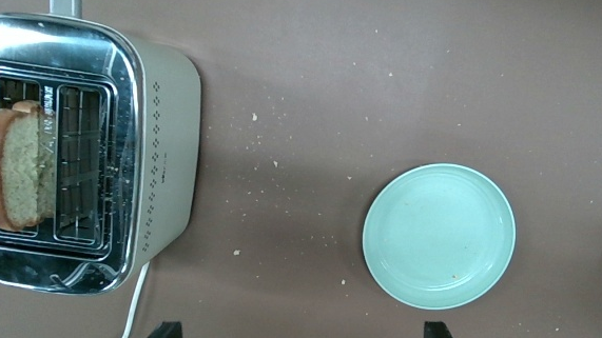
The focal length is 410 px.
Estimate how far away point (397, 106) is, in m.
0.523
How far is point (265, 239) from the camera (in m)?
0.556
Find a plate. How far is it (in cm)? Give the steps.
Location: (440, 232)
Edge pixels: (363, 236), (515, 236)
Size in the image = 515 - 363 = 152 px
Actual size: about 20.0 cm
Depth = focal length * actual size / size in the image = 410 * 20.0 / 152 = 53.9 cm
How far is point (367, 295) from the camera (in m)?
0.569
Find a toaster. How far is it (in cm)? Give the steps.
Location: (117, 95)
Edge pixels: (94, 23), (94, 293)
Size in the image = 293 - 23 = 270 px
Actual size: about 24.1 cm
Depth = focal length * actual size / size in the image = 410 * 24.1 / 270 = 36.6 cm
